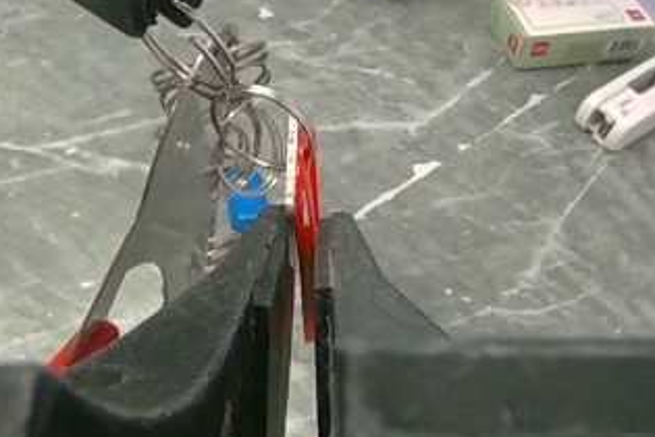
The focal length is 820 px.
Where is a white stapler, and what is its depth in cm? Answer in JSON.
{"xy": [645, 96], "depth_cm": 56.6}
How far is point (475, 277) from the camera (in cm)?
46.5
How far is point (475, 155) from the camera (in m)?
0.537
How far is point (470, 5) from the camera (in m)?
0.661
